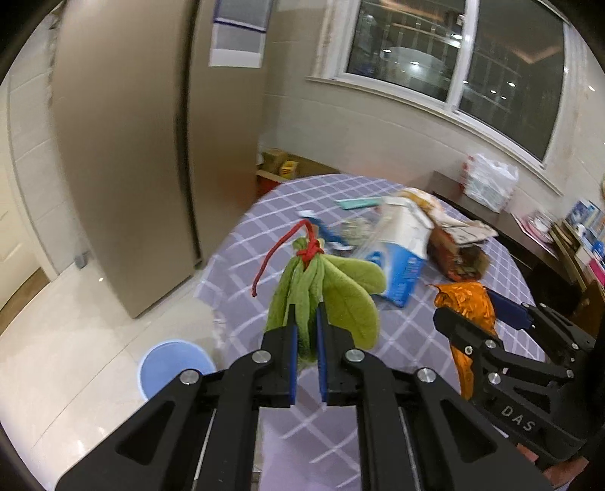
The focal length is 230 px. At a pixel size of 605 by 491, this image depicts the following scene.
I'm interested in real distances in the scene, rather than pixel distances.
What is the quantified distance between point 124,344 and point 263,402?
3.465ft

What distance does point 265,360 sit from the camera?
0.244ft

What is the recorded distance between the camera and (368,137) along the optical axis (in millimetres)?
1144

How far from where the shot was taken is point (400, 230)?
0.771 ft

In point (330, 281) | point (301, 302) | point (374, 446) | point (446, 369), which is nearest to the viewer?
point (374, 446)

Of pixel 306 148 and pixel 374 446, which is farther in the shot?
pixel 306 148

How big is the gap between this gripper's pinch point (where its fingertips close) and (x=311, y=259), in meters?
0.03

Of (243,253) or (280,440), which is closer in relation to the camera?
(280,440)

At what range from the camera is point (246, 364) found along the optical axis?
0.07 m

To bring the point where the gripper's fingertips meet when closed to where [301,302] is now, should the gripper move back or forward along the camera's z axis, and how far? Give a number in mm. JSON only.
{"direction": "back", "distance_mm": 18}

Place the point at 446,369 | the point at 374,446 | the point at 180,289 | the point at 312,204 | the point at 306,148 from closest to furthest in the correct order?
the point at 374,446, the point at 446,369, the point at 312,204, the point at 180,289, the point at 306,148

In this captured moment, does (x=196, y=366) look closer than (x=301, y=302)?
No

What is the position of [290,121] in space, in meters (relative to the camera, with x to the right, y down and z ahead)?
(-0.091, -0.841, 1.311)

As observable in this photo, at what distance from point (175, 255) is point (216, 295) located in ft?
2.54

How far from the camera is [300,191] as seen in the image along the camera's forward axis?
0.40 meters

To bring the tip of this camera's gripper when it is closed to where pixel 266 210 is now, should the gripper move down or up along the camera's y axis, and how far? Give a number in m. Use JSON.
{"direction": "up", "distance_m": 0.097}

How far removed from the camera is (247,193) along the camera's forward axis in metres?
1.21

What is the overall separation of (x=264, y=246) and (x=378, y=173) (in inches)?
45.30

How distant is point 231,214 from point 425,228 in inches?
41.77

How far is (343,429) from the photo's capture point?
138 millimetres

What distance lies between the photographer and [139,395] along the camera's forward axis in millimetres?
586

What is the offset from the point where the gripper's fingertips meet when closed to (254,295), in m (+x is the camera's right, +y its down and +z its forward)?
(-0.048, 0.007, 0.088)

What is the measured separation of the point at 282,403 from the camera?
64 millimetres

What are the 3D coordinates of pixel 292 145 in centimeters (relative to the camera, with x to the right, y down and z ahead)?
(-8.1, -69.8, 140.5)

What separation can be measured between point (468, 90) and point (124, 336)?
204.7 cm

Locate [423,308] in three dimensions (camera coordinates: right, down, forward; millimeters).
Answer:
(139, 65, 242)

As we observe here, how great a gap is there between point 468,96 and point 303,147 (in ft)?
3.50
